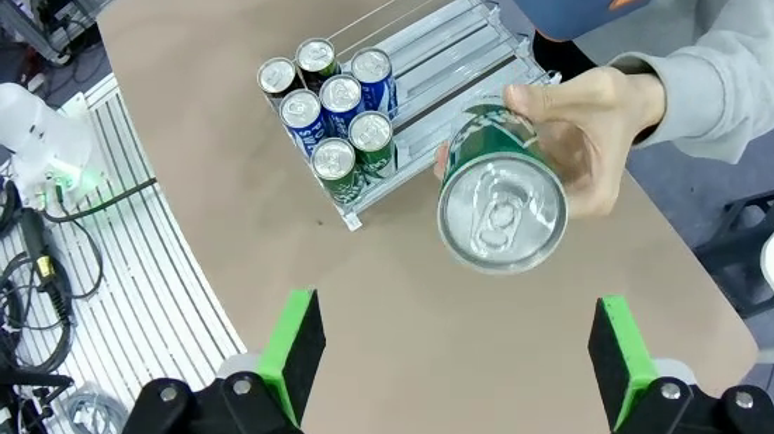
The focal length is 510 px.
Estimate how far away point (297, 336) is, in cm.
11.8
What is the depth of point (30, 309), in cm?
73.1
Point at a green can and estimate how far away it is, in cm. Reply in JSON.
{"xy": [332, 159], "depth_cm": 57.0}
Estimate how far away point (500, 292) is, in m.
0.67
